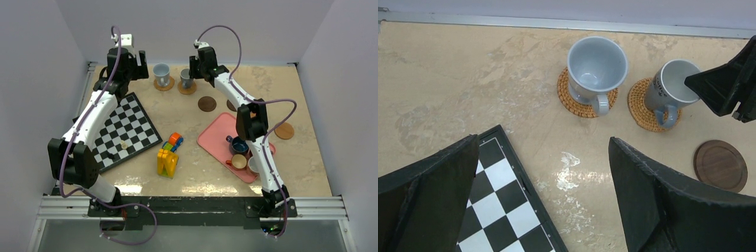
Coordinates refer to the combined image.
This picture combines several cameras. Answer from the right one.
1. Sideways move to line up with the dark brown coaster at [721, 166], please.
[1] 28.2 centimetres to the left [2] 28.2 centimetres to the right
[2]
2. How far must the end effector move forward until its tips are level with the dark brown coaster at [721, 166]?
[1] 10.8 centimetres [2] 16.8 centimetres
[1]
